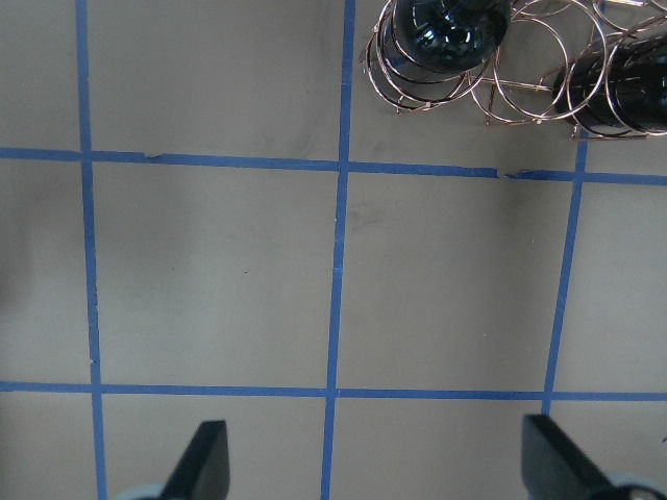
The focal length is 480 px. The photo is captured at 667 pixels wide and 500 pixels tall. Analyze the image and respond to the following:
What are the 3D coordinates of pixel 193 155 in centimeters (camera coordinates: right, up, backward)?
(-14.0, 8.7, -46.0)

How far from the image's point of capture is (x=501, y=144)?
47.2 cm

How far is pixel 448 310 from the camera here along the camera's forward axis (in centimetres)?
50.3

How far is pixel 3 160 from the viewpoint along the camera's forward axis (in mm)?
452

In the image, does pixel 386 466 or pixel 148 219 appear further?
pixel 386 466

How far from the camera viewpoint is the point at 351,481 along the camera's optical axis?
53.6 cm

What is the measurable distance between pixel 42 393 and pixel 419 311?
40.2cm

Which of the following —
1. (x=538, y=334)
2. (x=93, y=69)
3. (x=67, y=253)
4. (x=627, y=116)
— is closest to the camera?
(x=627, y=116)

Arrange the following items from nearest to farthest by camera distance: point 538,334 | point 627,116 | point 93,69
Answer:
point 627,116, point 93,69, point 538,334

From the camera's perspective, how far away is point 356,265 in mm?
488

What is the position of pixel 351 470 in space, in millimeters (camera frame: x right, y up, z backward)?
(13, -248, -533)

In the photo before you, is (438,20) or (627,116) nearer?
(438,20)

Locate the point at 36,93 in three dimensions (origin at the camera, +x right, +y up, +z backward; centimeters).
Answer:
(-28.0, 14.2, -44.2)

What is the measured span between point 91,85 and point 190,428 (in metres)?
0.36

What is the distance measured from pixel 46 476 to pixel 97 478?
2.14 inches

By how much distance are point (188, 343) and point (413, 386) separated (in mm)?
242

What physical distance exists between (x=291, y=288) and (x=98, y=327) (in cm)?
20.0

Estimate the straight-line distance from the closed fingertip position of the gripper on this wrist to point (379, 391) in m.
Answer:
0.37

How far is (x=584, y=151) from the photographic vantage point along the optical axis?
1.565 ft

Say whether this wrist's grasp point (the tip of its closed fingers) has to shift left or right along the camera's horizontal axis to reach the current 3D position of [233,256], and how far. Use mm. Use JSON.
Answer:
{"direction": "left", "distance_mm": 116}

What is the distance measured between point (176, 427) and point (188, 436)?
0.053ft

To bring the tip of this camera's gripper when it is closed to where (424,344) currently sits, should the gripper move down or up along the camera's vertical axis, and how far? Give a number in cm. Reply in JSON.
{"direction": "down", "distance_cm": 4.3}

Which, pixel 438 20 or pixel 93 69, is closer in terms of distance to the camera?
pixel 438 20

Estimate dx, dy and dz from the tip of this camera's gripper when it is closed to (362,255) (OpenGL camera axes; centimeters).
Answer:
(1.2, 5.1, -32.7)

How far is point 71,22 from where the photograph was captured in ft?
1.42

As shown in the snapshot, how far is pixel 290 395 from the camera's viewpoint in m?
0.51

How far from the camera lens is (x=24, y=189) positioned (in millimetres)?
458
